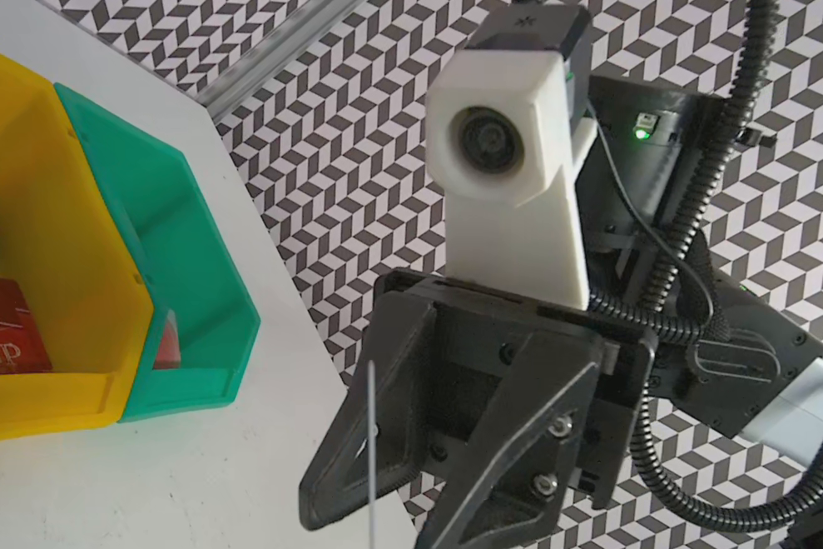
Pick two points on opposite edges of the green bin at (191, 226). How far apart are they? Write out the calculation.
Real size ≈ 19.1 cm
Opposite edges: (143, 131), (199, 409)
Apparent size = √((199 − 143)² + (409 − 131)²) = 284 px
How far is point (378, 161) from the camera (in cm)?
80.2
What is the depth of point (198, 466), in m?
0.416
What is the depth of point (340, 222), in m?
0.824
